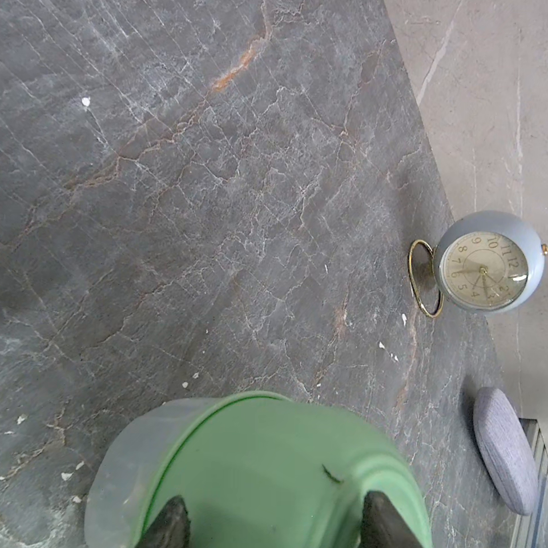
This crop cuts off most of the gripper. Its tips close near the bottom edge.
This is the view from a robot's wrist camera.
the grey cushion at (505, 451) sideways distance from gripper (inches; count left as positive):
-9.4
TCP approach distance the grey cushion (inches):
9.0
